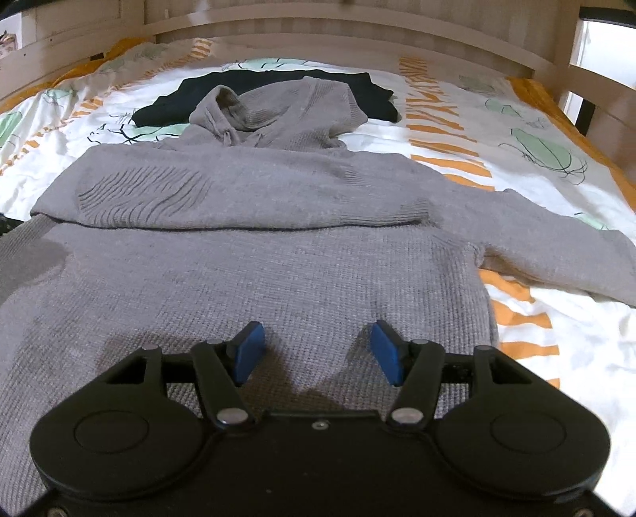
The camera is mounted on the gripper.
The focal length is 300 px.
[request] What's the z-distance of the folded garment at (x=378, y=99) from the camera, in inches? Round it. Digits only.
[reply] 17
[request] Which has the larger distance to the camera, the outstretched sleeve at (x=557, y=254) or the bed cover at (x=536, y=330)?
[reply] outstretched sleeve
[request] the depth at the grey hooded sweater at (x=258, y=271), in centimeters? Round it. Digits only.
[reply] 17
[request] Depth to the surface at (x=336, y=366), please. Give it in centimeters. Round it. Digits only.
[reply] 13
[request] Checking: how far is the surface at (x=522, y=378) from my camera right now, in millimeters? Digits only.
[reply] 65
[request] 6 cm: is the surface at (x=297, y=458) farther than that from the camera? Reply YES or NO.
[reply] NO
